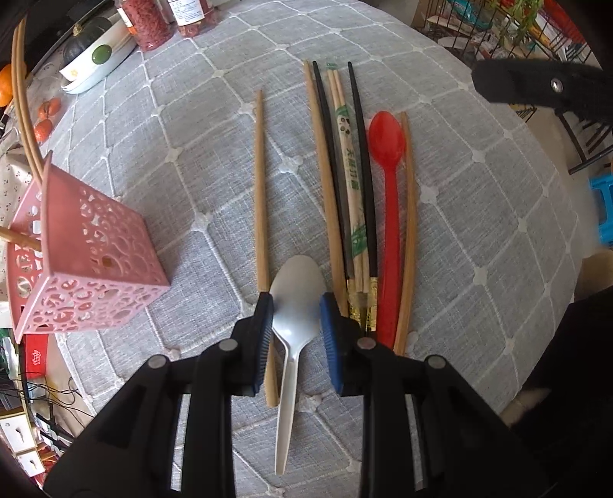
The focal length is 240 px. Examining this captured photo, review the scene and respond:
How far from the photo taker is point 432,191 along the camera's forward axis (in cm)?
14.4

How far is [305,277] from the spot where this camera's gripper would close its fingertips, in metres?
0.016

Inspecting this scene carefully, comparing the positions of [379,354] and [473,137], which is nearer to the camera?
[379,354]

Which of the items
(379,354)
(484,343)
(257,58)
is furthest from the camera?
(257,58)

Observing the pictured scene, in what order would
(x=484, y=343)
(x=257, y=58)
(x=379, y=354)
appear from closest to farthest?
(x=379, y=354) < (x=484, y=343) < (x=257, y=58)

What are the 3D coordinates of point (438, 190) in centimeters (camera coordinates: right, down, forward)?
(10.2, -3.6, 14.4)

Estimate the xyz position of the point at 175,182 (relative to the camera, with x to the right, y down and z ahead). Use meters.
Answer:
(-0.092, -0.045, 0.160)

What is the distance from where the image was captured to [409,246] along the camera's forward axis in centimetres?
13.4

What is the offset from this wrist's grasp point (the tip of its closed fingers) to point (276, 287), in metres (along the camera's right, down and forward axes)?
(-0.011, -0.009, 0.002)

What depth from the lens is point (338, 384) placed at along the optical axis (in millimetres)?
67

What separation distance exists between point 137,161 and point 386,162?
20.5 cm

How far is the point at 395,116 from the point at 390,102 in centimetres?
1.6

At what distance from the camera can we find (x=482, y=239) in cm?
13.2

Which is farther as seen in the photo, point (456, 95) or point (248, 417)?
point (456, 95)

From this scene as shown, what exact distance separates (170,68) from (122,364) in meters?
0.311

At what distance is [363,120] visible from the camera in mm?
157

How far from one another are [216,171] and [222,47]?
179mm

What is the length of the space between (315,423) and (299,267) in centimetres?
10.5

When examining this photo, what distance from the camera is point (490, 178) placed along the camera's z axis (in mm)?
140

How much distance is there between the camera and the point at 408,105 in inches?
6.34

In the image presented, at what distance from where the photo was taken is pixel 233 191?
15.5 centimetres

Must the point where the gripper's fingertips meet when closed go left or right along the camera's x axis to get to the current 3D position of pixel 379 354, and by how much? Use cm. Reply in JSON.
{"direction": "right", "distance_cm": 2.9}

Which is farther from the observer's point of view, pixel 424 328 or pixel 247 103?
pixel 247 103

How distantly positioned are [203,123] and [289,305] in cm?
16.0

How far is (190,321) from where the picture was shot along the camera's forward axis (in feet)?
0.455

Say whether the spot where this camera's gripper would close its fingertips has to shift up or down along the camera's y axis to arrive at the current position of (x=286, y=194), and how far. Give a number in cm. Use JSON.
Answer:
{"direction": "up", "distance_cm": 6.5}

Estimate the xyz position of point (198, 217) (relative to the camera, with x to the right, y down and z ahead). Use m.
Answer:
(-0.067, -0.017, 0.152)
